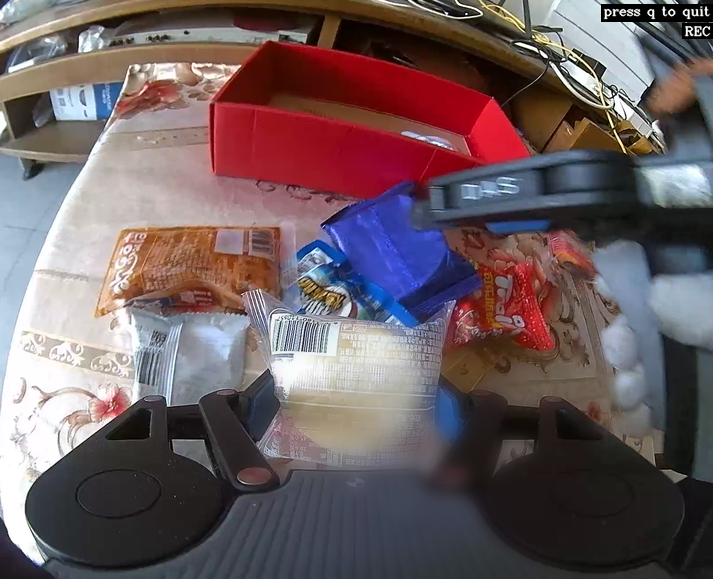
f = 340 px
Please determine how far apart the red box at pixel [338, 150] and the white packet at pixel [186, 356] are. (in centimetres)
I get 17cm.
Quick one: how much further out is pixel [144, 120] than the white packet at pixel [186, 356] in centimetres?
Approximately 12cm.
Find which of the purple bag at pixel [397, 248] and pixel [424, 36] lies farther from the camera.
Pixel [424, 36] is the more distant one.
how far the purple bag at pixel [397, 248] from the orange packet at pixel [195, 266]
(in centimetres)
Roughly 12cm in a straight line.
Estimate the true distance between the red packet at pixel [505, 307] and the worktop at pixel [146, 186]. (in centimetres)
Approximately 30cm.
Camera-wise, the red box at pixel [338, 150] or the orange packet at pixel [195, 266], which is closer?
The orange packet, it seems.
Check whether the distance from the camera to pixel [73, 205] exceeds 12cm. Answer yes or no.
Yes.
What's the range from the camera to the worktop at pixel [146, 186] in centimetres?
Roughly 23cm.
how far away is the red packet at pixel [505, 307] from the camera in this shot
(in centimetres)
Maybe 23cm.
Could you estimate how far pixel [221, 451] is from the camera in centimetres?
Pixel [221, 451] sits about 7cm away.
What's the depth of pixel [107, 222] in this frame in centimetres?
About 20cm from the camera.
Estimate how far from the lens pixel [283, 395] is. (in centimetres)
Depth: 12cm.
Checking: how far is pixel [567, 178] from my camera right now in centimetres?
Pixel [567, 178] sits about 9cm away.
